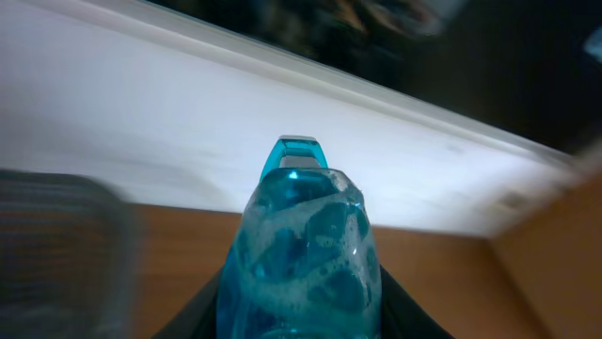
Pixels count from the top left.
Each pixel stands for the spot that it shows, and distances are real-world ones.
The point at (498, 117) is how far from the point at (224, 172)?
720 mm
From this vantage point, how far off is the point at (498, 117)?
806 mm
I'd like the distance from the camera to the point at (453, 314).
811 mm
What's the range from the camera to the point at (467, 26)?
646 mm
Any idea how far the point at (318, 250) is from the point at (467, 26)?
746 mm
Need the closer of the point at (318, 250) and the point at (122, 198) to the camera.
the point at (318, 250)
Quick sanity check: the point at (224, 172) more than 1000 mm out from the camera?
no
